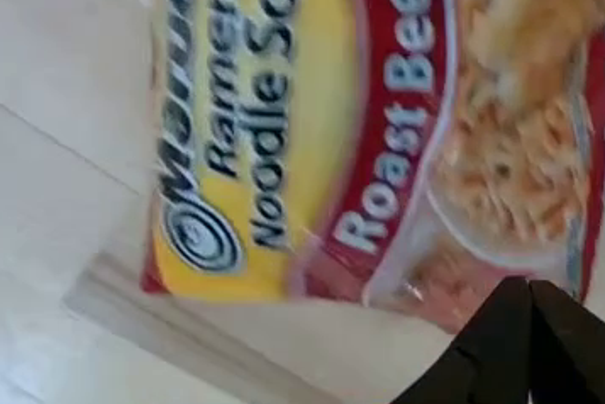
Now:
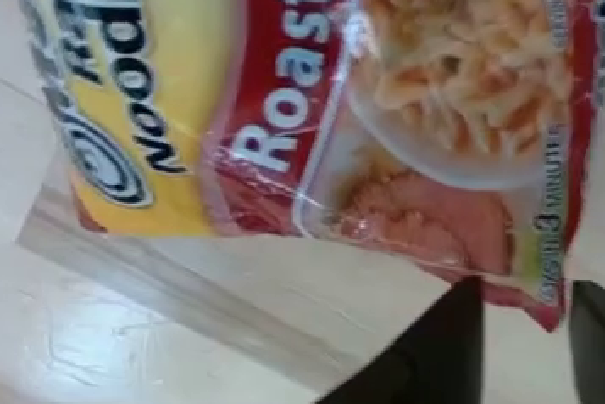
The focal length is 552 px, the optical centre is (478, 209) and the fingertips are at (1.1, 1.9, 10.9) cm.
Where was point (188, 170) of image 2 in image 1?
[289, 247]
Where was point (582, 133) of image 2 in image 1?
[594, 224]
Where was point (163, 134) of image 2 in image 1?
[277, 218]
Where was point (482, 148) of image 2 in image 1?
[522, 236]
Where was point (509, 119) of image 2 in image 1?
[544, 214]
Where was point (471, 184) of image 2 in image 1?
[512, 263]
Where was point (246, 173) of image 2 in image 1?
[341, 251]
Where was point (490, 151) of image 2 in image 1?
[528, 238]
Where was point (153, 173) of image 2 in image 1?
[253, 247]
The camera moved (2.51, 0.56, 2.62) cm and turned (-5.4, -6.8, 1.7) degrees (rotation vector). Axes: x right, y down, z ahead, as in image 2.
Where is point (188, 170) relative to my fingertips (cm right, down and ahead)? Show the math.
Match in image 1: (289, 247)
Lens distortion: small
With the camera's turn undone = (289, 247) rotated by (5.4, 6.8, -1.7) degrees = (360, 199)
Parallax in x = 360 - 188 = 172 px
Pixels from centre = 360 - 478 = -118 px
Depth = (focal length * move right - pixels from centre * move ahead) / parallax = (552 * 2.51 - (-118) * 2.62) / 172 = (1385.52 - (-309.16)) / 172 = 1694.68 / 172 = 9.9 cm
Right of the camera = (x - centre x) * depth / focal length = (188 - 478) * 9.9 / 552 = -5.2 cm
Down from the camera = (y - centre y) * depth / focal length = (170 - 209) * 9.9 / 552 = -0.7 cm
Offset = (right, down, depth) - fingertips = (-5.2, -0.7, 9.9) - (1.1, 1.9, 10.9) = (-6.3, -2.6, -1.0) cm
Would the fingertips close on that exact spot? no
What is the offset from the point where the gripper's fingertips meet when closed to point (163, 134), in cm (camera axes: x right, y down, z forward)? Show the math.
Match in image 1: (277, 218)
Lens distortion: small
With the camera's turn undone = (277, 218) rotated by (5.4, 6.8, -1.7) degrees = (348, 171)
Parallax in x = 348 - 163 = 185 px
Pixels from centre = 348 - 478 = -130 px
Depth = (focal length * move right - pixels from centre * move ahead) / parallax = (552 * 2.51 - (-130) * 2.62) / 185 = (1385.52 - (-340.6)) / 185 = 1726.12 / 185 = 9.3 cm
Right of the camera = (x - centre x) * depth / focal length = (163 - 478) * 9.3 / 552 = -5.3 cm
Down from the camera = (y - centre y) * depth / focal length = (134 - 209) * 9.3 / 552 = -1.3 cm
Offset = (right, down, depth) - fingertips = (-5.3, -1.3, 9.3) - (1.1, 1.9, 10.9) = (-6.4, -3.2, -1.6) cm
Would the fingertips close on that exact spot? no
